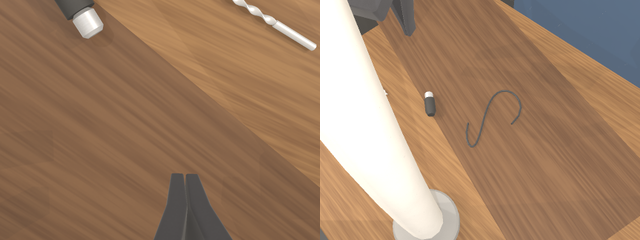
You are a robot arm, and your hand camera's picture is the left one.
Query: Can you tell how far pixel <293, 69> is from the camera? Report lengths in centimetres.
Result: The camera is 19.1 centimetres from pixel <293, 69>.
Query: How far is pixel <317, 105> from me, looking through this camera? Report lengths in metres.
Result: Depth: 0.199 metres.
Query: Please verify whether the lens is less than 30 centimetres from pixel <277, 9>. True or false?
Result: True
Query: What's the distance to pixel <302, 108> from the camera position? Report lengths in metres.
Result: It's roughly 0.199 metres from the lens.
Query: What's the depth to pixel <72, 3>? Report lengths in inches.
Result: It's 6.4 inches away.
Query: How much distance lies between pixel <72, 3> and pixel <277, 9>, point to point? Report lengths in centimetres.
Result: Approximately 11.6 centimetres.
